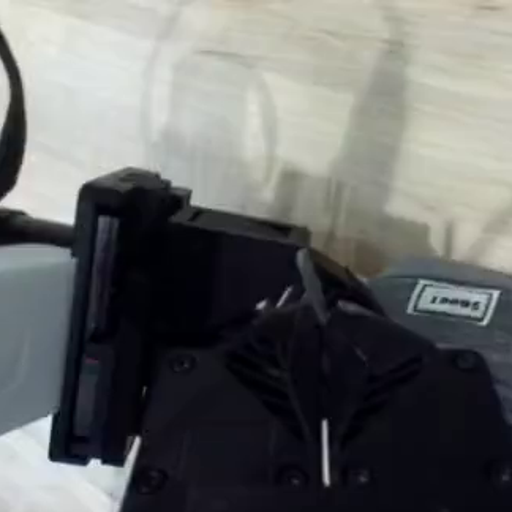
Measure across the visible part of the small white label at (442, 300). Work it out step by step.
True span ~ 3.6 cm
Endpoints: (411, 296), (494, 308)
Span in pixels = sqrt((494 - 411)**2 + (308 - 296)**2) = 84 px
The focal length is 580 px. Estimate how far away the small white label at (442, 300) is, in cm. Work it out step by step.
Distance from the camera = focal length * true span / span in pixels = 580 * 3.6 / 84 = 24.9 cm
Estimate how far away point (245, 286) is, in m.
0.203
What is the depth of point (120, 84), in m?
0.388
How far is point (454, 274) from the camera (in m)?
0.279
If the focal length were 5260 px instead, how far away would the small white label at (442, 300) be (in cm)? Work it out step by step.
Distance from the camera = focal length * true span / span in pixels = 5260 * 3.6 / 84 = 225.4 cm
